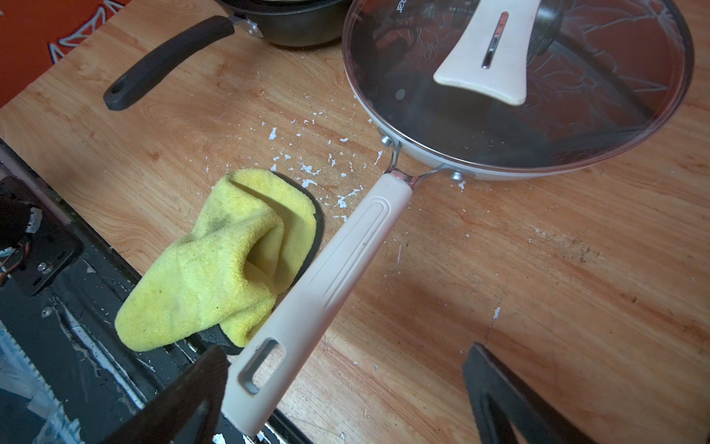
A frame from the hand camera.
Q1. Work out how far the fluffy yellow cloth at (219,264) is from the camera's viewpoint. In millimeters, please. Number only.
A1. 217

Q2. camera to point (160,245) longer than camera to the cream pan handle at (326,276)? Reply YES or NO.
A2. YES

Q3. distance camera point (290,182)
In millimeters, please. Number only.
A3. 319

